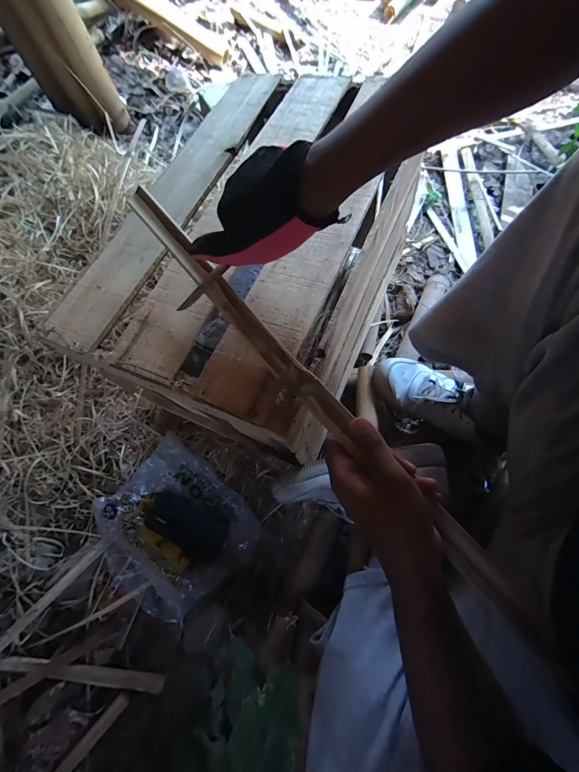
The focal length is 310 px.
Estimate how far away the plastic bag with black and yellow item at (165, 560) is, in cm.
61.2
